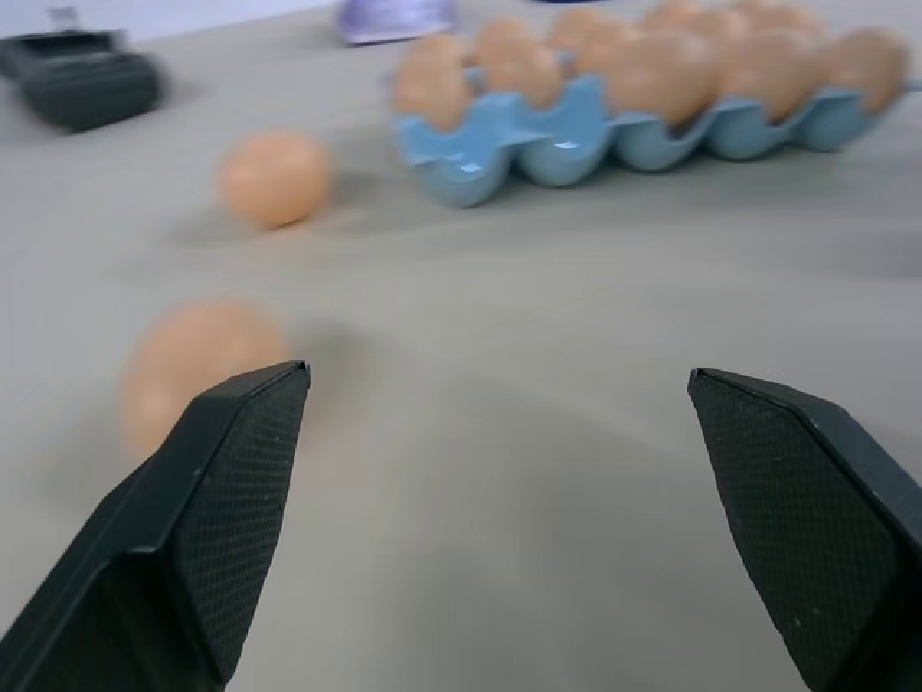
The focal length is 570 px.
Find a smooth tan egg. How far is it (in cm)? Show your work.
Location: (869, 61)
Edge pixels: (836, 40), (904, 88)
Apparent size = sqrt((904 - 836)^2 + (88 - 40)^2) = 83 px
Real size ≈ 3.6 cm
Distance = focal length * real size / apparent size = 570 * 3.6 / 83 = 24.7 cm
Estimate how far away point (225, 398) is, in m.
0.07
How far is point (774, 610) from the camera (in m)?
0.07
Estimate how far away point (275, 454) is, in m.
0.09
